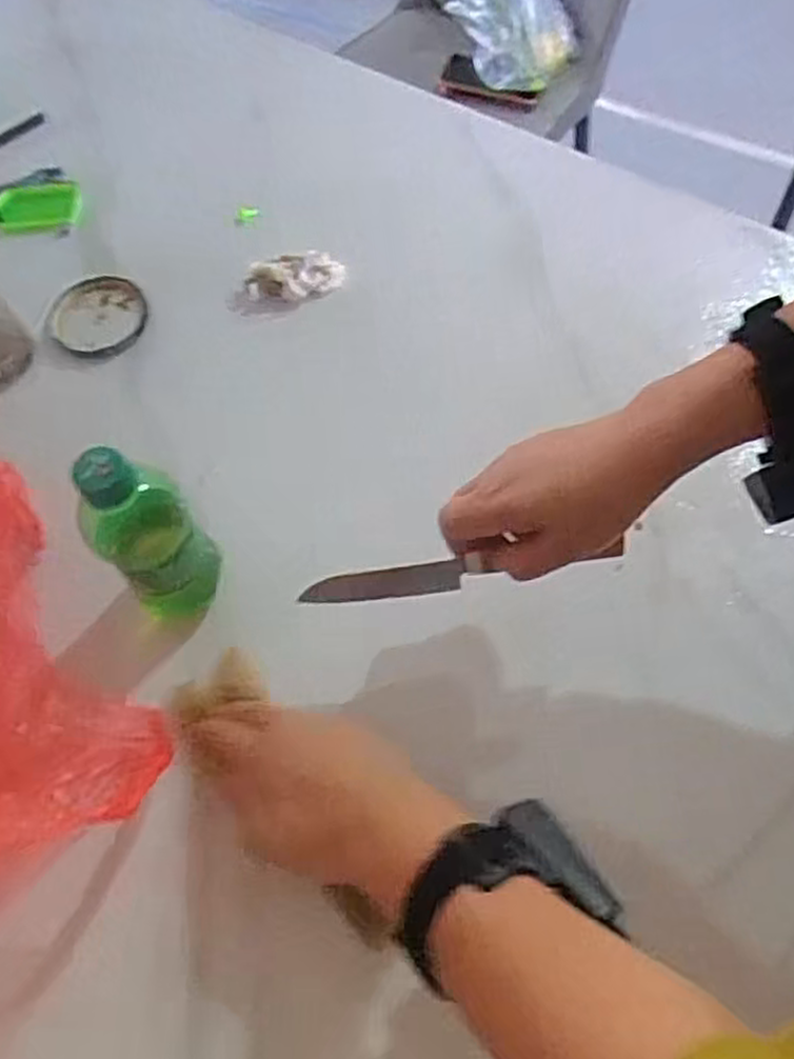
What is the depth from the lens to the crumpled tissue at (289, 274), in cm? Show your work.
Opposite edges: (243, 286), (346, 270)
Actual size across the view: about 8.9 cm
Apparent size = sqrt((346 - 243)^2 + (286 - 270)^2) = 104 px
Focal length: about 800 px
Distance from the camera = focal length * actual size / apparent size = 800 * 8.9 / 104 = 68.5 cm
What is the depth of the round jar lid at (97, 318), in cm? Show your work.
Opposite edges: (46, 318), (149, 318)
Actual size across the view: about 8.9 cm
Apparent size = 149 - 46 = 103 px
Distance from the camera = focal length * actual size / apparent size = 800 * 8.9 / 103 = 69.1 cm
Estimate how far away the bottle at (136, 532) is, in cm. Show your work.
Opposite edges: (75, 459), (213, 601)
Actual size across the view: about 12.2 cm
Apparent size = sqrt((213 - 75)^2 + (601 - 459)^2) = 198 px
Distance from the camera = focal length * actual size / apparent size = 800 * 12.2 / 198 = 49.3 cm
